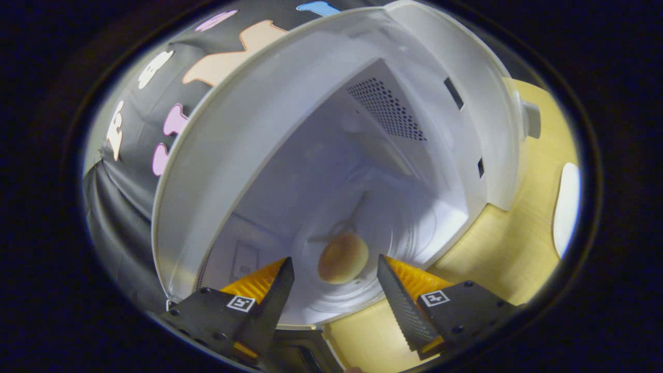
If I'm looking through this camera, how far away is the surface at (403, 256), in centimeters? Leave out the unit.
16.0
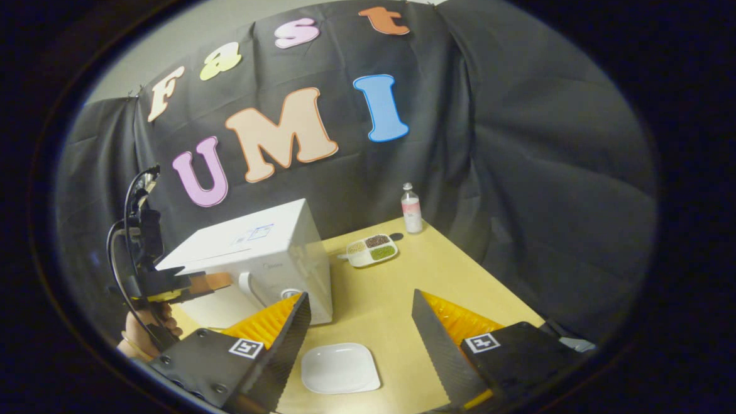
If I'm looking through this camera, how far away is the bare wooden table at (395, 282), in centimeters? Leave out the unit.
47.0
